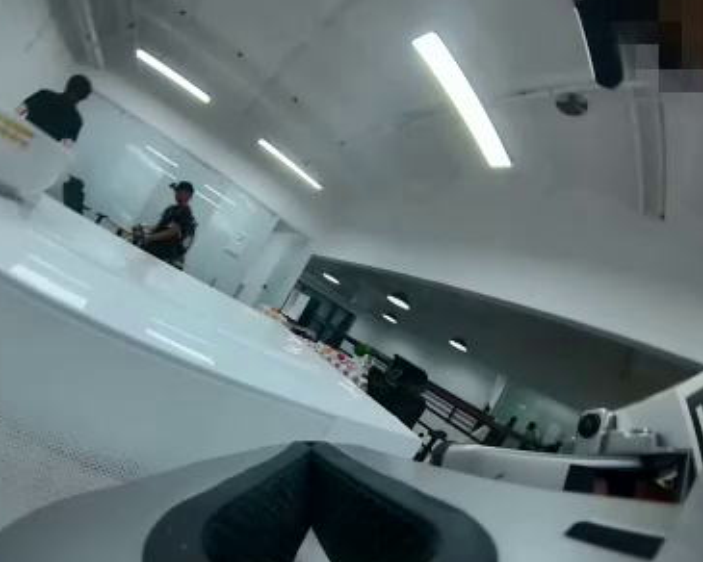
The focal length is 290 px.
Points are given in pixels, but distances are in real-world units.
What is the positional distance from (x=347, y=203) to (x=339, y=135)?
140.1cm

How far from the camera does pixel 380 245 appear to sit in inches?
186.37

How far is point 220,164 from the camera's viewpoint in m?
4.562

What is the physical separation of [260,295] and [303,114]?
321.7cm

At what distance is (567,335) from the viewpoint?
3.764 meters

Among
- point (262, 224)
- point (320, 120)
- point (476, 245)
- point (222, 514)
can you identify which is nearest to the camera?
point (222, 514)

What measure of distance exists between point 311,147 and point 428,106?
2459 millimetres

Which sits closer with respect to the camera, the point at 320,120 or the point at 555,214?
the point at 555,214

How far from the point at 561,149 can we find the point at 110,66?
6401 millimetres

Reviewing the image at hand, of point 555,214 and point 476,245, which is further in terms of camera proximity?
point 476,245

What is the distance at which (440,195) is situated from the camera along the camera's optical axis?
13.860ft

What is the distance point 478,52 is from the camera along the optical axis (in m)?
2.196

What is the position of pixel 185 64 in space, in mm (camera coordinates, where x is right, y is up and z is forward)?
(-2569, 3643, 3715)

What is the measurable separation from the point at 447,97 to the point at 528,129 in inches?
35.90

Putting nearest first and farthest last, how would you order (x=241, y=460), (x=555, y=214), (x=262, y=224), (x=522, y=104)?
(x=241, y=460) → (x=522, y=104) → (x=555, y=214) → (x=262, y=224)

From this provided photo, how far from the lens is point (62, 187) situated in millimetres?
2895

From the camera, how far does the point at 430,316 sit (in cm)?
512.3

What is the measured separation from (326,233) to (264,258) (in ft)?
4.344

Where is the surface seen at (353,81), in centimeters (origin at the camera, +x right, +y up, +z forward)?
(8.3, 249.7, 330.1)

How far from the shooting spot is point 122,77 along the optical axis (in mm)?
3372

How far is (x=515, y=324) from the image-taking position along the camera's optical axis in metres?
4.268

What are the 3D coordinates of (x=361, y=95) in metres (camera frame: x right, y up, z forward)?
(0.177, 2.414, 3.482)

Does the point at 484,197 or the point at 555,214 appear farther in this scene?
the point at 484,197
